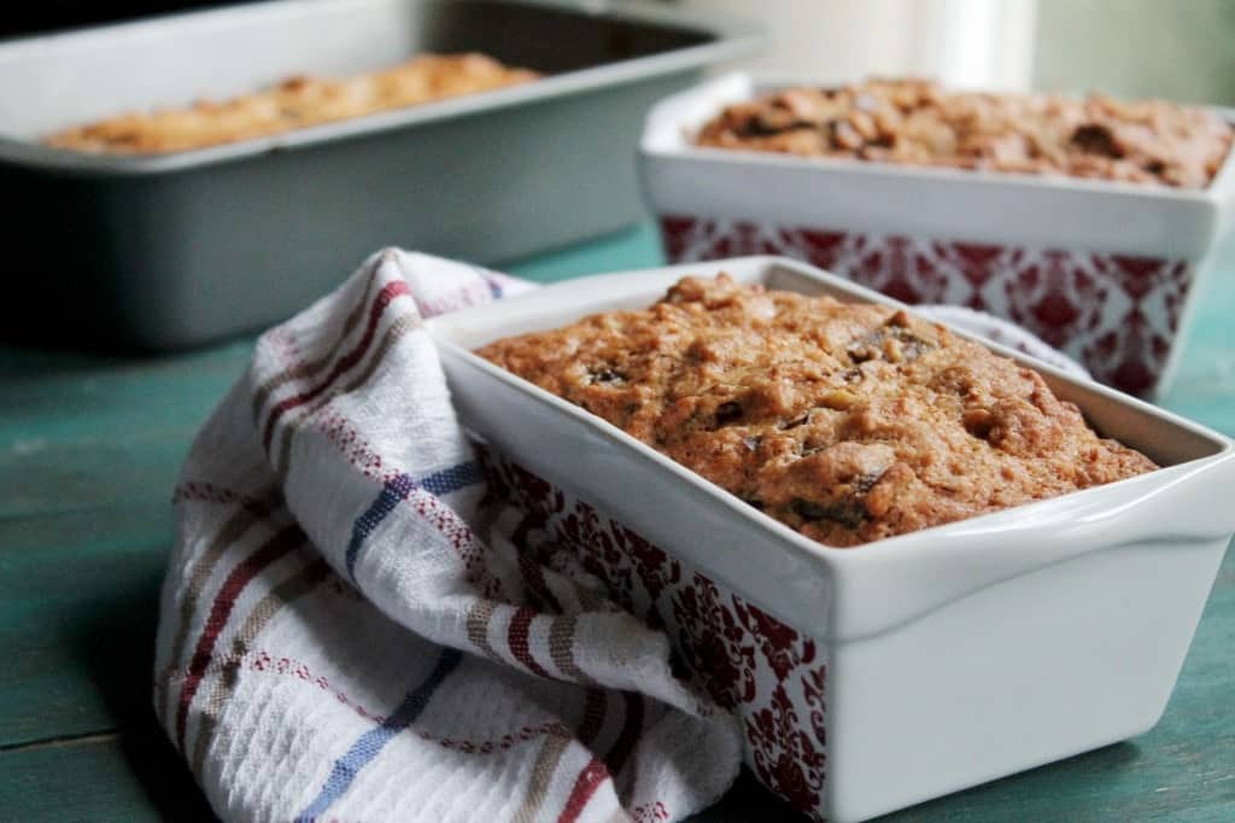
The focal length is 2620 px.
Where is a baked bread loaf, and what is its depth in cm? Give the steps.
Location: (824, 408)
Edge pixels: (483, 349), (1149, 467)
Span in the image = √((1149 − 483)² + (467 − 349)²) = 676 px
Actual span ≈ 13.3 cm
Depth = focal length × actual span / span in the image = 2620 × 13.3 / 676 = 51.5 cm
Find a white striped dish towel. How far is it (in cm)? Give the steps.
Location: (402, 602)
Edge pixels: (235, 386), (574, 818)
Span in the image = √((574 − 235)² + (818 − 386)²) = 549 px
Actual span ≈ 11.0 cm
Depth = focal length × actual span / span in the image = 2620 × 11.0 / 549 = 52.5 cm
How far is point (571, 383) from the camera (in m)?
0.541
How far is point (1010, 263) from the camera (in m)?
0.679
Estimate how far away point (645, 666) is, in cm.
48.7
